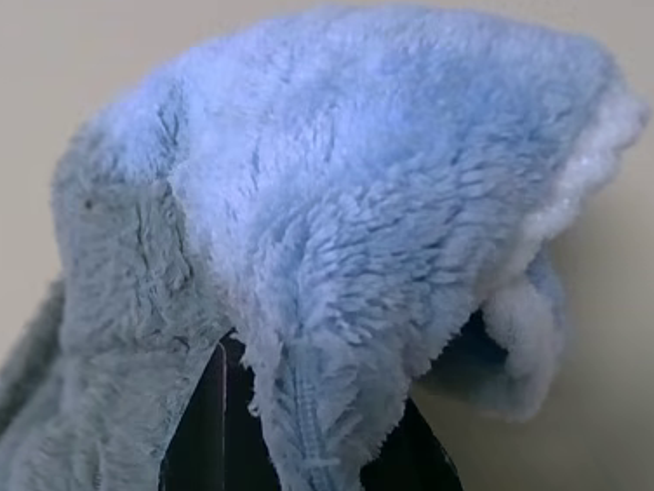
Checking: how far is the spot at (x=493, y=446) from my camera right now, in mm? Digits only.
157
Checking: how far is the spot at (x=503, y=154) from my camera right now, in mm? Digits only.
102
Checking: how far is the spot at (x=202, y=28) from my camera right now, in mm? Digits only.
235
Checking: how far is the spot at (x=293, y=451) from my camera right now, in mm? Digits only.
84
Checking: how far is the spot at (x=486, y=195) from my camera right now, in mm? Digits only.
100
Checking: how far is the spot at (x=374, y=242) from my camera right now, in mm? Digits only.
94
